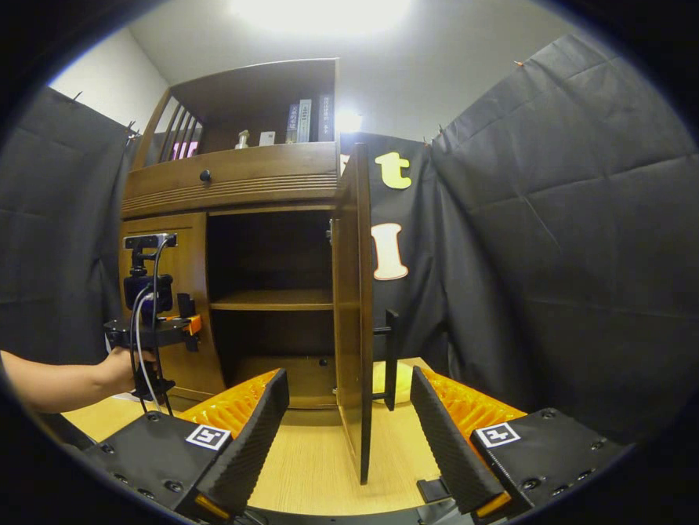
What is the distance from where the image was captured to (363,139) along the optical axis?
1.375 meters

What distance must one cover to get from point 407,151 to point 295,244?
1.023 m

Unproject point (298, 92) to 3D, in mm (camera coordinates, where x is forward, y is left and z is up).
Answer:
(676, 177, 664)

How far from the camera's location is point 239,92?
2.054ft

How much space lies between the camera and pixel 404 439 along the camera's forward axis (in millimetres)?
452

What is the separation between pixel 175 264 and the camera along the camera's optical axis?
451mm

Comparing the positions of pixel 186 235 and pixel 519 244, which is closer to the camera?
pixel 186 235

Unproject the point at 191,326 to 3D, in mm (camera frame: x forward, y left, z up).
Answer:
(399, 300, -135)

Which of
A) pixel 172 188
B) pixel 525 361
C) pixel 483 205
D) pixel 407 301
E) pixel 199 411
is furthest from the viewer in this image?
pixel 407 301

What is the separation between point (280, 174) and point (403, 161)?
43.22 inches

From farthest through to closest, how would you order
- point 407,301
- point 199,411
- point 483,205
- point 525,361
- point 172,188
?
point 407,301, point 483,205, point 525,361, point 172,188, point 199,411

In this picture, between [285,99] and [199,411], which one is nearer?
[199,411]

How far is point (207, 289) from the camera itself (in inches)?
18.23

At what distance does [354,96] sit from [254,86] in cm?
111.9

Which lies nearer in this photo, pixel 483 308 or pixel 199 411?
pixel 199 411

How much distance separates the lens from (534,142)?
56.2 cm

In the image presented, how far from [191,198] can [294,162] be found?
240mm

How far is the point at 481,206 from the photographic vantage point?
89.3 cm

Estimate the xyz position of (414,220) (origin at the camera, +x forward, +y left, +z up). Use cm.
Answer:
(128.6, -34.1, 24.9)

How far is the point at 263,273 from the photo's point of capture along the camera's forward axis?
833mm

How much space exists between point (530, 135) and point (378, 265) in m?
0.941

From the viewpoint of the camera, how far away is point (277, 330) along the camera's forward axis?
877mm

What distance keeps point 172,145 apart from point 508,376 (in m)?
1.523
